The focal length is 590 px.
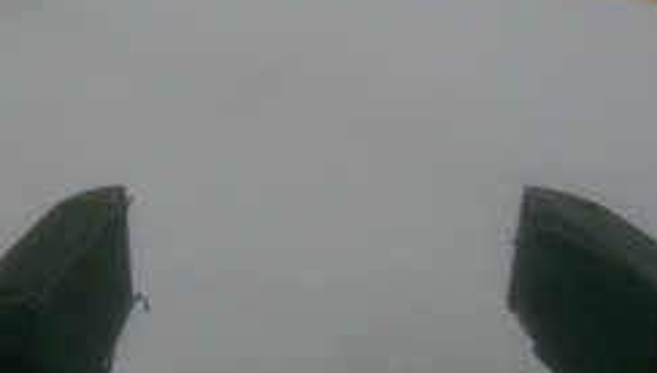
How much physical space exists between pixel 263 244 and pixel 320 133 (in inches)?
2.73

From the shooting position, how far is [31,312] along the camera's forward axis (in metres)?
0.06

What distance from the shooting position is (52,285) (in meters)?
0.07

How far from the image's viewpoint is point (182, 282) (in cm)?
18.3

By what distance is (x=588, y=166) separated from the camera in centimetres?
25.0

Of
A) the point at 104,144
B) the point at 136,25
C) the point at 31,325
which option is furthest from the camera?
the point at 136,25

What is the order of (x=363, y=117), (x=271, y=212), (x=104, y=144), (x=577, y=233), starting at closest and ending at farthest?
(x=577, y=233) < (x=271, y=212) < (x=104, y=144) < (x=363, y=117)

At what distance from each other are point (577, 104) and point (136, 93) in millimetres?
206

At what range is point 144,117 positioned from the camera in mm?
248

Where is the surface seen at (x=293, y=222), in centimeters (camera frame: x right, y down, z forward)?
(-1.3, 1.3, 20.9)

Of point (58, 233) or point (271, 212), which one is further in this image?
point (271, 212)

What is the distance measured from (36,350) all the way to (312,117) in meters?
0.20

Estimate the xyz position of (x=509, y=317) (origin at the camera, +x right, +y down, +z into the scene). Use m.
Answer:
(0.055, 0.040, 0.186)

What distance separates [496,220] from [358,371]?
0.278ft

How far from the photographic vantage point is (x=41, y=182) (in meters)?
0.21

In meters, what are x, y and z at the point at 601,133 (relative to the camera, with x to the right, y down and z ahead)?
(0.119, -0.023, 0.270)

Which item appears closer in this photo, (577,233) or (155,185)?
(577,233)

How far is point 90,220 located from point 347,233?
131mm

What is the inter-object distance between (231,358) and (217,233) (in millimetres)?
49

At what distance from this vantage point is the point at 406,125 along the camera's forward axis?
10.29 inches

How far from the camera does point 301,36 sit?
317 mm

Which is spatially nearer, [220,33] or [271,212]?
[271,212]

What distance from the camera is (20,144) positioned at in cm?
22.7
